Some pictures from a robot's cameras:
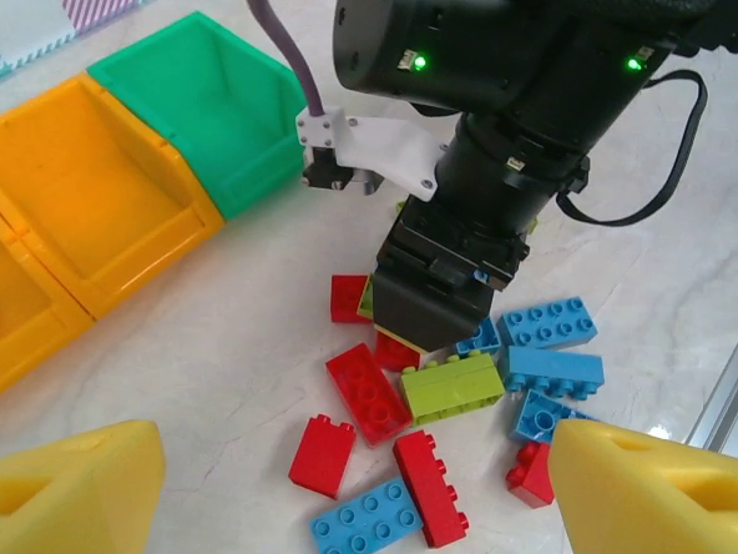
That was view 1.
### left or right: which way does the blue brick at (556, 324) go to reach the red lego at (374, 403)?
left

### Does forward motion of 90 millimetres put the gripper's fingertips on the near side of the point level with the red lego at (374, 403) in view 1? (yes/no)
yes

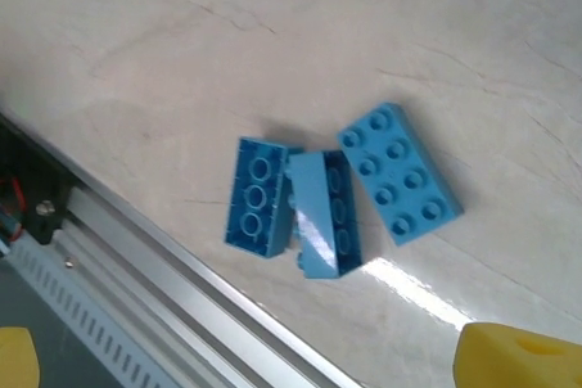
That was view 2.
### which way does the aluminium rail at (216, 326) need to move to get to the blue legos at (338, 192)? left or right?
right

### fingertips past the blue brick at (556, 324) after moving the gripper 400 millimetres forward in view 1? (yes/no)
yes

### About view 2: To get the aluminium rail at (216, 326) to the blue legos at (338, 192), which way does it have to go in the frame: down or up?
up

